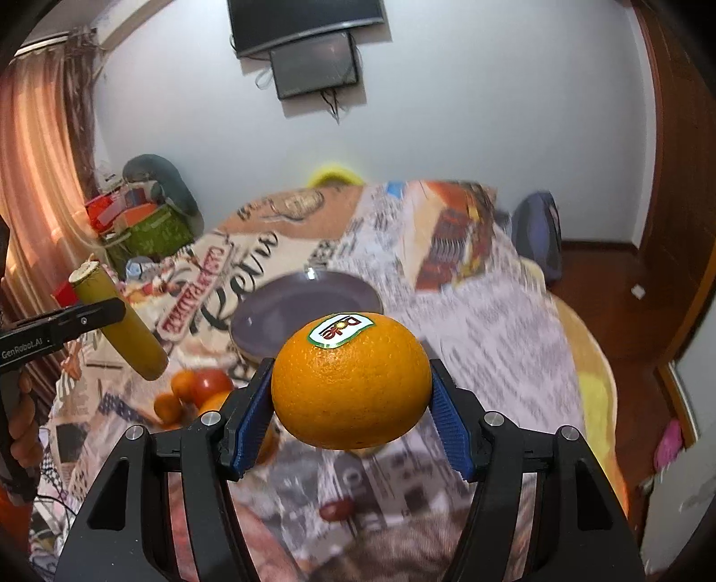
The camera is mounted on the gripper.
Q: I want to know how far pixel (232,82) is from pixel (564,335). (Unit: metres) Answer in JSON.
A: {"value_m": 1.644}
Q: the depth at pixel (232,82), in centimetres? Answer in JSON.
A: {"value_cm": 102.3}
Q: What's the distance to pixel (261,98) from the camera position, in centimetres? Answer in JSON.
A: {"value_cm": 108.6}
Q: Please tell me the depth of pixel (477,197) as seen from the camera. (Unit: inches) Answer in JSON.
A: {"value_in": 21.9}
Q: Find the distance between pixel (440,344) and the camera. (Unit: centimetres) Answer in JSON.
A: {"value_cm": 28.7}
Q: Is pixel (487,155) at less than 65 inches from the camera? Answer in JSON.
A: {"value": true}
